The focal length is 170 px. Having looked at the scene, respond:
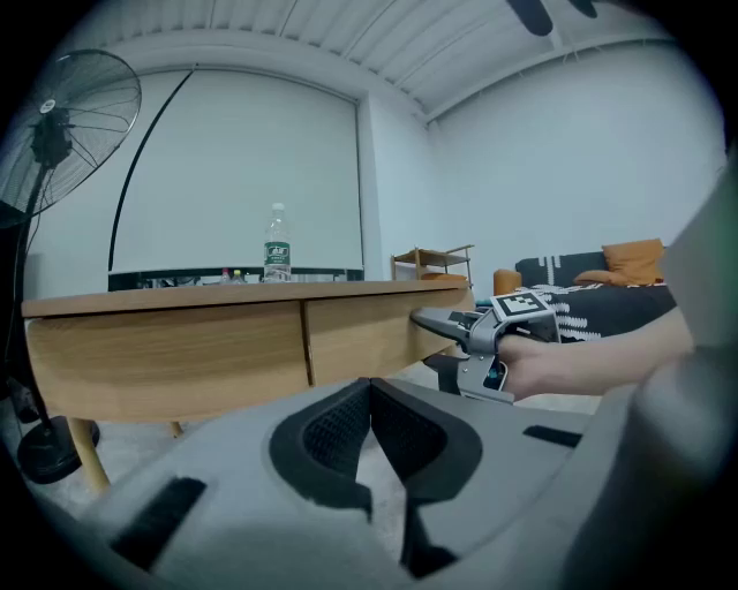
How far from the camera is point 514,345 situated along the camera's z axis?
16.3 cm

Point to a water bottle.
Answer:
(277, 244)

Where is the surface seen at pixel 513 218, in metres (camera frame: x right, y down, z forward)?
(1.364, -0.739, 1.308)

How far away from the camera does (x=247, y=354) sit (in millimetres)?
145

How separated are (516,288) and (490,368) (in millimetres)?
1233

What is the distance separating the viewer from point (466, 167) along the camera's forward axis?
1.592 metres

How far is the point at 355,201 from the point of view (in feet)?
4.519

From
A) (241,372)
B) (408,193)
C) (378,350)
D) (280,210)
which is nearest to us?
(241,372)

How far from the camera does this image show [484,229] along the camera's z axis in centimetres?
155.4

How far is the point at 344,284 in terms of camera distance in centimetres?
18.3

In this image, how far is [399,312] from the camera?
26.0 centimetres

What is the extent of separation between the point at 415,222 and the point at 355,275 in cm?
71.6

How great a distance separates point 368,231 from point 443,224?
0.917 meters

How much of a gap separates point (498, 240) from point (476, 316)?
1.771 m

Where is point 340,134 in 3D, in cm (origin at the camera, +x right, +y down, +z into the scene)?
(-28.3, -153.0, 128.7)

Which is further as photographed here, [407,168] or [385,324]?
[407,168]

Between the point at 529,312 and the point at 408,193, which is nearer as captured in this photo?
the point at 529,312

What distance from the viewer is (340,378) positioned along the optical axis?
0.653 feet
